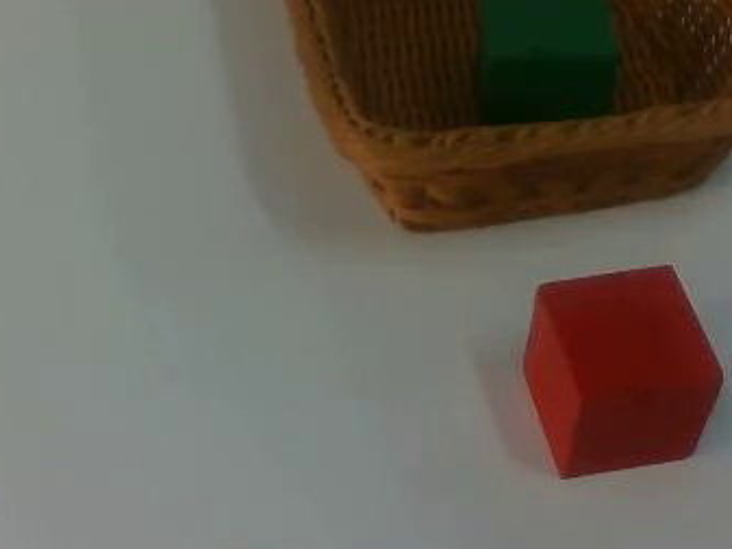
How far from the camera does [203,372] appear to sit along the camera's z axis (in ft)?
1.594

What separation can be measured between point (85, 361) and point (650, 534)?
209 millimetres

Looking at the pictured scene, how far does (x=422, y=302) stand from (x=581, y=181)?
3.05 inches

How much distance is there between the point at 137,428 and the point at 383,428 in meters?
0.087

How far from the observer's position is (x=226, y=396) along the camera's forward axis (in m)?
0.480

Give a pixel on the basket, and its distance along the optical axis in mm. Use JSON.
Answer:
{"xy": [578, 155], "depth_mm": 486}

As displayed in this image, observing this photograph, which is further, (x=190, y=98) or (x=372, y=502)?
(x=190, y=98)

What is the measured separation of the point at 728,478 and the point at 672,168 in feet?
0.416

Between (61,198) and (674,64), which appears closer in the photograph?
(61,198)

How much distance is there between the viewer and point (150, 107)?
57.8 centimetres

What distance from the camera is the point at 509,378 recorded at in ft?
1.610

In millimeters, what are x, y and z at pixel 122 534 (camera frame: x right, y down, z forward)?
(-81, 87, 441)

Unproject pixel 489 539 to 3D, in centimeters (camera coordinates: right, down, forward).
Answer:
(4.1, 8.9, 44.6)

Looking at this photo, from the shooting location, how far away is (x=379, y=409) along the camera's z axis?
18.84 inches

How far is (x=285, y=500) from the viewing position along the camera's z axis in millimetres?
452

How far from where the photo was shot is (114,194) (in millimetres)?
543

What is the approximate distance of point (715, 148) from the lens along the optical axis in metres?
0.519

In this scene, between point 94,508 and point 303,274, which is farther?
point 303,274

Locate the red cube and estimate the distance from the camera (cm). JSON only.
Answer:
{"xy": [622, 369], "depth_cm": 43.4}
